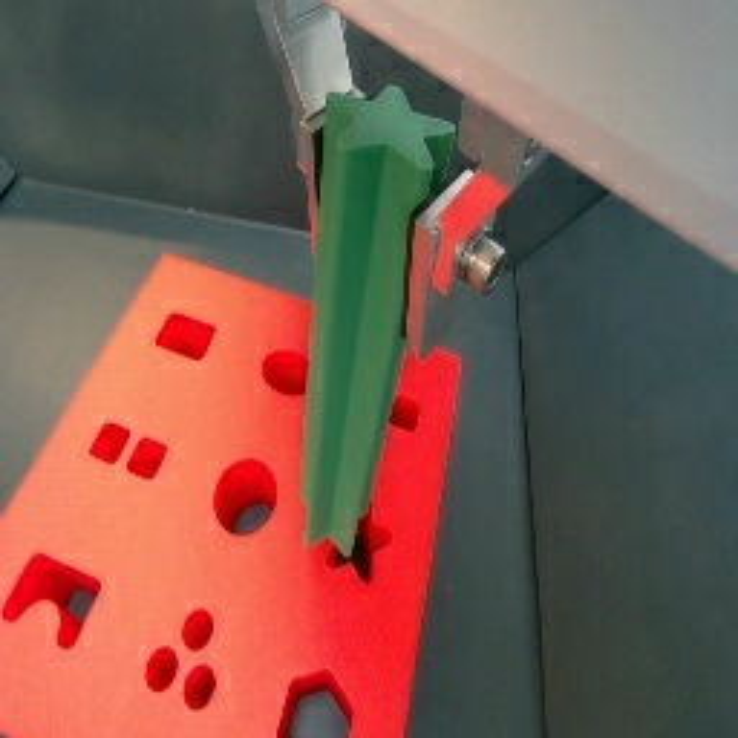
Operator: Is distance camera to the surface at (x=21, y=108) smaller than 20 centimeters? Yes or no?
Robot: No.
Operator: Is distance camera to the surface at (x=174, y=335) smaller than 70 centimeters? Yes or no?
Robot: Yes.
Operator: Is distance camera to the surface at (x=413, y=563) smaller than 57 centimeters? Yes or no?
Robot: Yes.
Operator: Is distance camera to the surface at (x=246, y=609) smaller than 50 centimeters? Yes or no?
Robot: Yes.
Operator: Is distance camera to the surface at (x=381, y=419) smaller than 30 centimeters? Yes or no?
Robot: Yes.
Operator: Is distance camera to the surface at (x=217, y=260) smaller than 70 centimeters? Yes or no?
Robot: Yes.
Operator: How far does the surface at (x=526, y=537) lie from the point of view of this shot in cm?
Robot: 31.1 centimeters.
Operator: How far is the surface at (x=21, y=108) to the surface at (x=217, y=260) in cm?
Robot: 20.7 centimeters.
